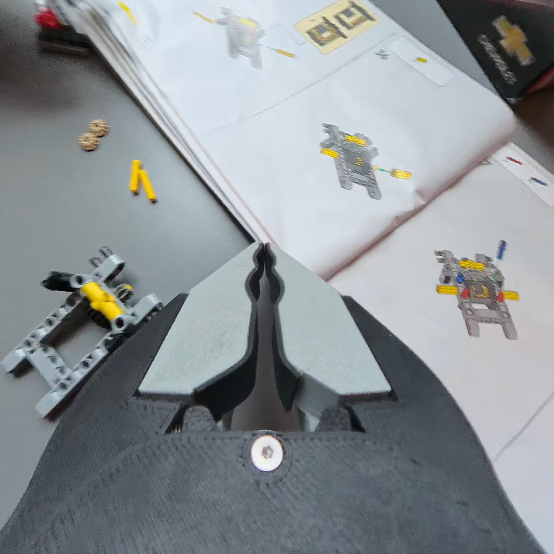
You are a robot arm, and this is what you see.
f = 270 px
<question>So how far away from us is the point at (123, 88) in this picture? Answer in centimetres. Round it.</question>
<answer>19 centimetres.</answer>
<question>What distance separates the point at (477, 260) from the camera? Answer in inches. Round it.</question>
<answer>Its depth is about 7 inches.</answer>
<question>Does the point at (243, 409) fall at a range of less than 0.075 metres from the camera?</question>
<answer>No.</answer>
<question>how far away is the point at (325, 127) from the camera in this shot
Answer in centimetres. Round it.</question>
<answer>It's about 18 centimetres away.</answer>
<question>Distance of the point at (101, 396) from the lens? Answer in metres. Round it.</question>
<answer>The camera is 0.06 metres from the point at (101, 396).</answer>
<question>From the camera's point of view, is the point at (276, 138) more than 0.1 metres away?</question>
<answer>Yes.</answer>
